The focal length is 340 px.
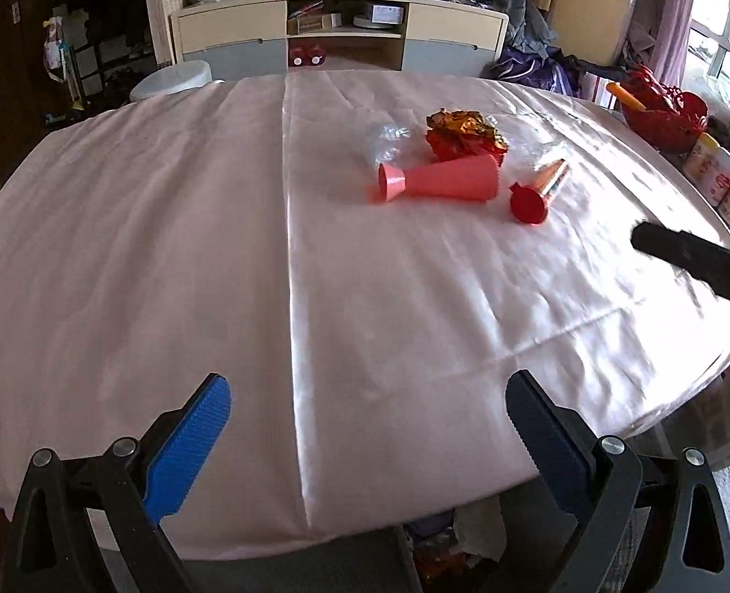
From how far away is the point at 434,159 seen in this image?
0.279 m

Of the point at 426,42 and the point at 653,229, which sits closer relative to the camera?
the point at 653,229

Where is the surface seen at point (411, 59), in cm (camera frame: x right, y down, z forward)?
(20.4, -104.2, 122.5)

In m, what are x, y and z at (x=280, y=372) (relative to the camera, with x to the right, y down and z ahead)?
(-0.041, 0.037, 0.159)

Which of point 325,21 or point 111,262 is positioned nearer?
point 111,262

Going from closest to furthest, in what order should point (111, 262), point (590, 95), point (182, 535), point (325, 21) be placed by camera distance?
point (182, 535)
point (111, 262)
point (325, 21)
point (590, 95)

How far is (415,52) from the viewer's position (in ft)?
3.920

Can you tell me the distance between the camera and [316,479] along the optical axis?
0.132 m

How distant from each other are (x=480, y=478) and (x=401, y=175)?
0.196 metres

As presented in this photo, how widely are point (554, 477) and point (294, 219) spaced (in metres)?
0.205

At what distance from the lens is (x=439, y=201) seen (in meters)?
0.245

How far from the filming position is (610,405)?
154 mm

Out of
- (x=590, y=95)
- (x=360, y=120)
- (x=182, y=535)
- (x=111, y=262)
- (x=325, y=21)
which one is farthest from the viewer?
(x=590, y=95)

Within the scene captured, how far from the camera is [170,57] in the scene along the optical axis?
953 millimetres

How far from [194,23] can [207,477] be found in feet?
5.008

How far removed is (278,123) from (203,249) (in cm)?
17.5

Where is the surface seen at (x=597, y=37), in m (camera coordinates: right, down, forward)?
(1.257, -1.379, 1.095)

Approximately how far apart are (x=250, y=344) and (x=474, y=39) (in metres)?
1.625

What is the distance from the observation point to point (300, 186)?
9.57 inches

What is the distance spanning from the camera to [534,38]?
3.850ft

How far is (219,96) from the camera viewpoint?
351 millimetres

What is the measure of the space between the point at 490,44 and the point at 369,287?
63.35 inches

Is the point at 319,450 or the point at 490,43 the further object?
the point at 490,43
